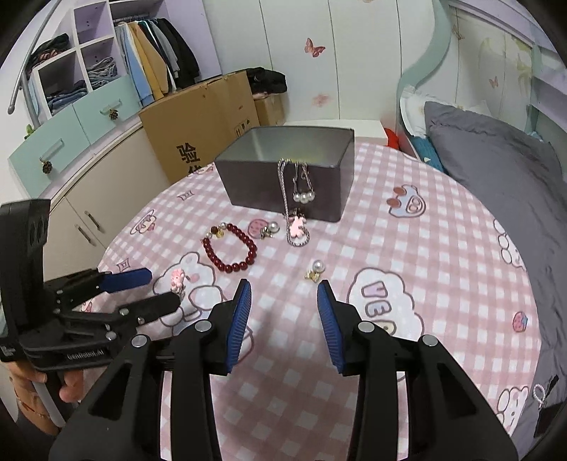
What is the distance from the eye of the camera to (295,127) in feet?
0.84

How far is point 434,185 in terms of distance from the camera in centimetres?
24.0

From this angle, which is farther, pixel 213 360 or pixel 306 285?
pixel 306 285

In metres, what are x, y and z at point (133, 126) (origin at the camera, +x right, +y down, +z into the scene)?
(-0.754, -0.529, 0.822)

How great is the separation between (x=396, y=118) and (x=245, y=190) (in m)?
1.36

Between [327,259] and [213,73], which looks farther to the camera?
[213,73]

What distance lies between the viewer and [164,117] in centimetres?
73.4

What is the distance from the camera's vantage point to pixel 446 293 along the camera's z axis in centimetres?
14.6

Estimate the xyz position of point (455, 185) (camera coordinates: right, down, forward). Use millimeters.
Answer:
(242, -63, 233)

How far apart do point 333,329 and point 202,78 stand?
1.56 m

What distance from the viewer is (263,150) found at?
0.24 meters

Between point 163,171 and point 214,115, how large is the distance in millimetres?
485

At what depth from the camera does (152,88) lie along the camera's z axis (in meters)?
0.81

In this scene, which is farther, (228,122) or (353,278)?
(228,122)

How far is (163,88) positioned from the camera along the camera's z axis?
85.6 cm

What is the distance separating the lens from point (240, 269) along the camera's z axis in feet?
0.67

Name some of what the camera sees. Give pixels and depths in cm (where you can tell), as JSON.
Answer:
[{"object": "dark tin box", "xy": [253, 184], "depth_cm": 23.5}, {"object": "red bead bracelet", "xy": [229, 248]}, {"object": "chain", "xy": [284, 188]}, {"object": "pink charm", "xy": [177, 280], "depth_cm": 20.6}, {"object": "pearl earring", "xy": [316, 270], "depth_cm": 18.8}, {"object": "grey pillow", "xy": [496, 159]}]

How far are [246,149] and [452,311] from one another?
0.27 m
